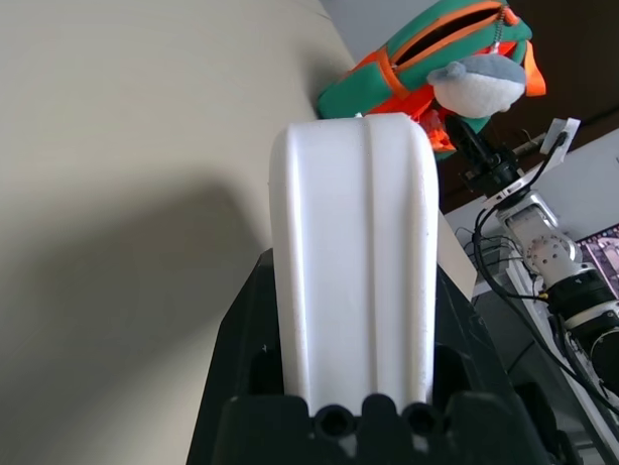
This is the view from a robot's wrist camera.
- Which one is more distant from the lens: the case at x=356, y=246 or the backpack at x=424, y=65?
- the backpack
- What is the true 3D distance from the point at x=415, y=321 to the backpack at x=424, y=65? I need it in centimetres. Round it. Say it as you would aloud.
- forty-five centimetres
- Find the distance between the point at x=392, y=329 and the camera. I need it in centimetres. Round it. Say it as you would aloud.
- seven centimetres
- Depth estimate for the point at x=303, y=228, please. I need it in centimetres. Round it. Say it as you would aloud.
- seven centimetres
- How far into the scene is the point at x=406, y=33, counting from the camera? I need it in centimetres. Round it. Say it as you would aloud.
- forty-eight centimetres
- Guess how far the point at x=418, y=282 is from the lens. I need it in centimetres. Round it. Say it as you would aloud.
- seven centimetres
